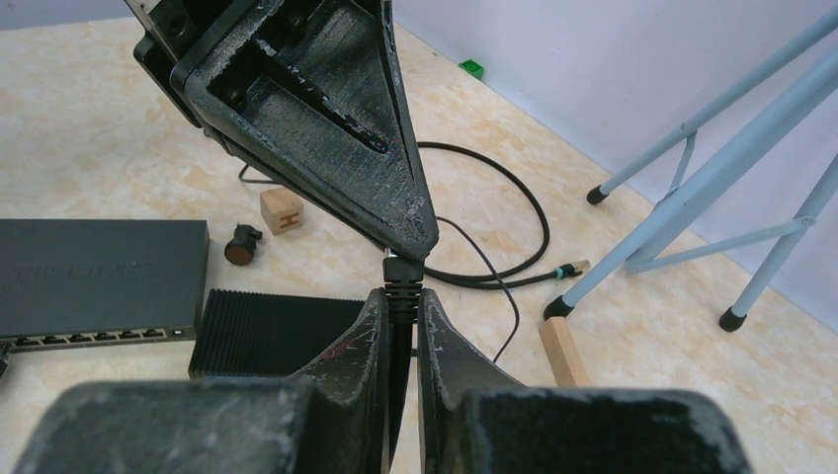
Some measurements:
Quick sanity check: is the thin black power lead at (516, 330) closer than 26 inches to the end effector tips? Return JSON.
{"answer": true}
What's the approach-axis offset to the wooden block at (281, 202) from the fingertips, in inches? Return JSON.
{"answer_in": 7.7}
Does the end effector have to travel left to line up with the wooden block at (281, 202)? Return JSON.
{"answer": true}
